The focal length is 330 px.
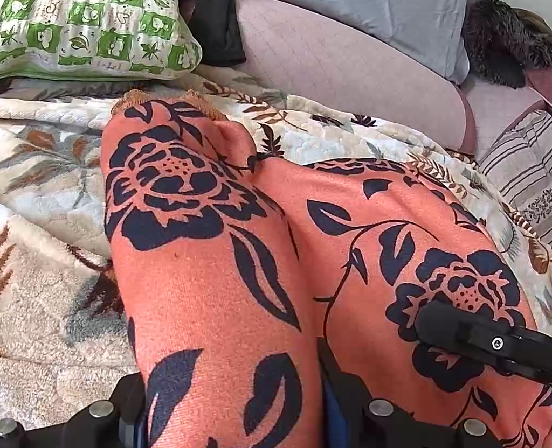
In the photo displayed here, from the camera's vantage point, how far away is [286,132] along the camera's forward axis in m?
0.451

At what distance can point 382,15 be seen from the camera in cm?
65.3

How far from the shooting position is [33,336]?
139 mm

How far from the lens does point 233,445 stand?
65 millimetres

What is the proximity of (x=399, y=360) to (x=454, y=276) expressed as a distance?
46 millimetres

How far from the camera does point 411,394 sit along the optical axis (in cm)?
11.7

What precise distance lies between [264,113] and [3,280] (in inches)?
17.01

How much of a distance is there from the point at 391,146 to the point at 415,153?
0.277 feet

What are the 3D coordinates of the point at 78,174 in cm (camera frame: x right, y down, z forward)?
(-17.1, -4.8, 25.1)

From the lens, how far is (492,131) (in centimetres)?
79.7

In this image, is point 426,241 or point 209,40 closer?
point 426,241

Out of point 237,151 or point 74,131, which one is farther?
point 74,131

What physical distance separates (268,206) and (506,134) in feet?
3.133

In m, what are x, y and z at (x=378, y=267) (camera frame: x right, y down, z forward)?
(0.047, 0.019, 0.143)

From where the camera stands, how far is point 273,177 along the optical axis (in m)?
0.182

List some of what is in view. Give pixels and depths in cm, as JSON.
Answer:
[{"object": "pink mattress", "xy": [346, 57], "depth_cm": 60.2}, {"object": "green-and-white checked pillow", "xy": [45, 25], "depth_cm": 27.2}]

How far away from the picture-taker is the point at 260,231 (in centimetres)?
11.4

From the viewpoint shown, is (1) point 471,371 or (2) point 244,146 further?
(2) point 244,146
